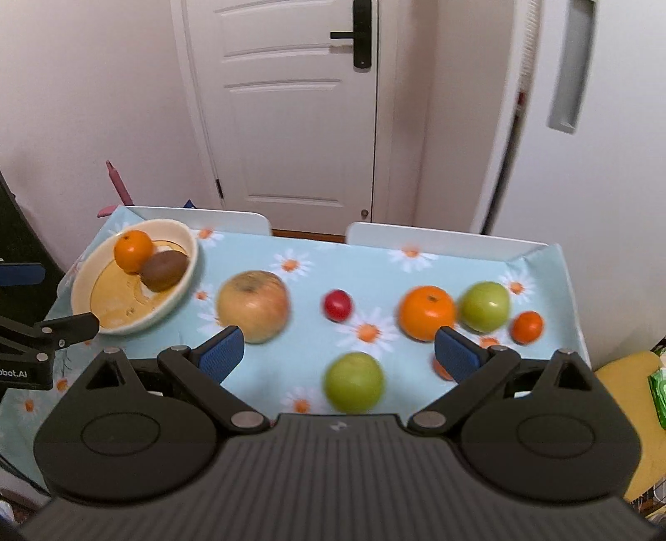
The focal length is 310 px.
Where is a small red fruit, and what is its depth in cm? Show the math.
Position in the image: (338, 307)
Edges: (326, 295), (348, 317)
Apparent span = √((348 − 326)² + (317 − 295)²) = 31 px
Physical span ≈ 3.3 cm
Depth = focal length × physical span / apparent span = 310 × 3.3 / 31 = 33.0 cm
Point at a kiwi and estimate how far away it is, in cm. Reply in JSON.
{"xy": [162, 271], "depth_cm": 33.5}
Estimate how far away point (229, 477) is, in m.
0.04
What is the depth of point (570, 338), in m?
0.26
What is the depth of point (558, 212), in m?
0.39
